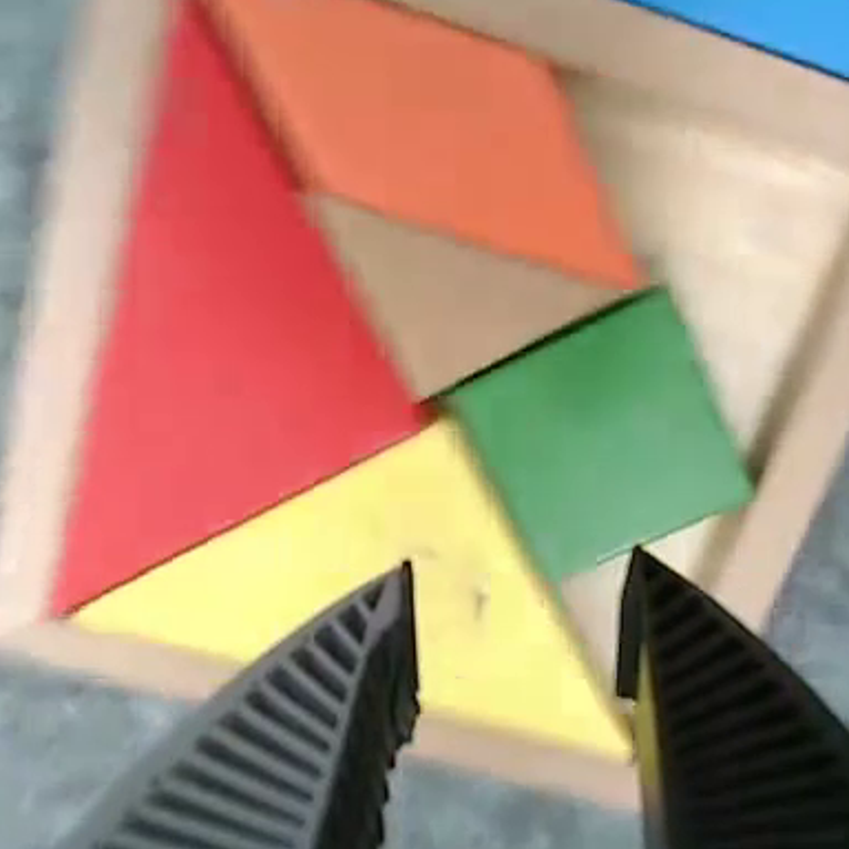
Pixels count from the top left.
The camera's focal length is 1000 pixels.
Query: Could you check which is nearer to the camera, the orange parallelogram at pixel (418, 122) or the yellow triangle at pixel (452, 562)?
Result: orange parallelogram
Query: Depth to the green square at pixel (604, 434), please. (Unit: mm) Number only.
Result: 144
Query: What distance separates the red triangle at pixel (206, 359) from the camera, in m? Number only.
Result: 0.141
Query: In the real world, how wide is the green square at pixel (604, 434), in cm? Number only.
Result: 3.4
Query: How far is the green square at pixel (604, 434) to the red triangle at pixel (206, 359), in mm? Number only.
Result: 57
